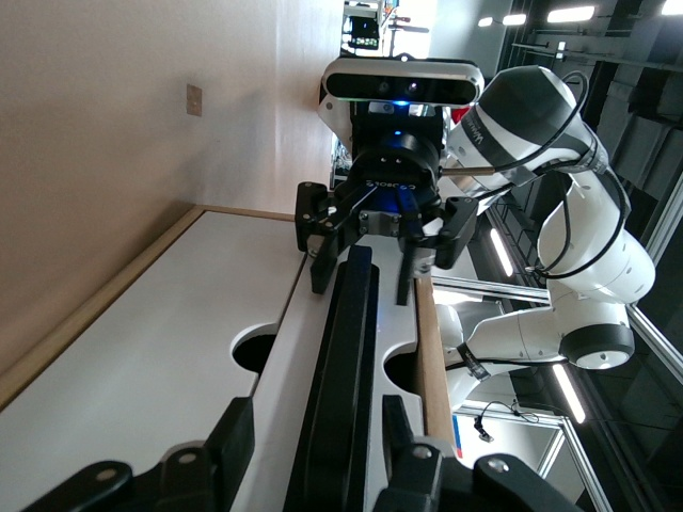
The nearer to the camera, of the point at (609, 315) and the point at (33, 227), is the point at (33, 227).
The distance from the camera to the point at (196, 88) comes out to 34.9 cm.
The z-distance from the camera to the point at (59, 176) is 20.8 cm.
